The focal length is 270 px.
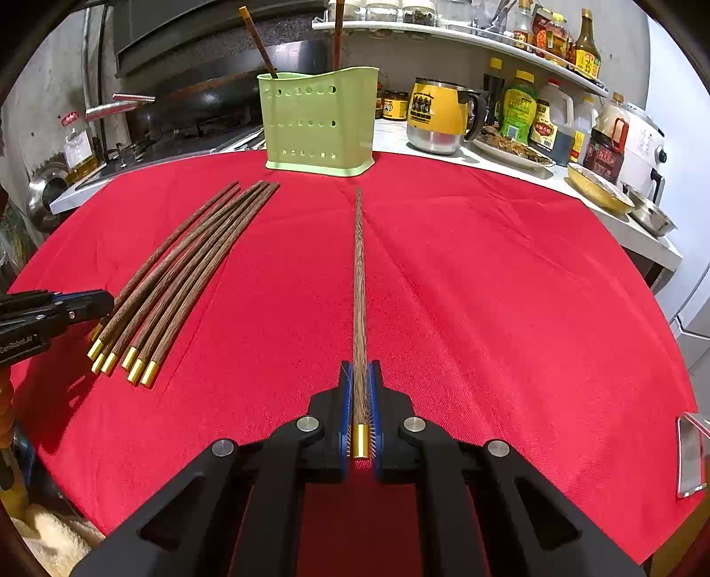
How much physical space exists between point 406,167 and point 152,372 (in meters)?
0.36

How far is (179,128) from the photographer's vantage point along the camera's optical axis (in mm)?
512

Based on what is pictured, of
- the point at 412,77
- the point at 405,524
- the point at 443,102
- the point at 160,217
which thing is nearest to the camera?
the point at 405,524

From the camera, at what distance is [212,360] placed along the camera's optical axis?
0.446ft

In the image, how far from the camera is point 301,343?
0.481 ft

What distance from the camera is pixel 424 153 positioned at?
1.332 ft

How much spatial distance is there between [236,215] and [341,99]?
0.17m

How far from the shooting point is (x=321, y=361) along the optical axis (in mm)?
140

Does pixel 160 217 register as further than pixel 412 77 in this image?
No

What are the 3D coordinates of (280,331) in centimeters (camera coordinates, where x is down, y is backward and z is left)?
(1.6, -15.2, 4.4)

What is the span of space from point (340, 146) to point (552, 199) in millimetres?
316

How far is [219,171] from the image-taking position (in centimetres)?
33.4

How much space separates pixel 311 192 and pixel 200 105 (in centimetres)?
48.5

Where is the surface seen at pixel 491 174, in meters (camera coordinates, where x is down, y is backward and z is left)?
(-0.197, -0.349, -0.204)

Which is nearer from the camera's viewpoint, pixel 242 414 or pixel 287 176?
pixel 242 414

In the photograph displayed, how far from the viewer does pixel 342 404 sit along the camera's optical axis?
8.5cm

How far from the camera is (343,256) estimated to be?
0.20m

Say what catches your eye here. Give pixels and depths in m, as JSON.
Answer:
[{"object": "single chopstick", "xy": [358, 275], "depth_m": 0.177}, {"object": "yellow mug", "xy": [432, 113], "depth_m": 0.345}]
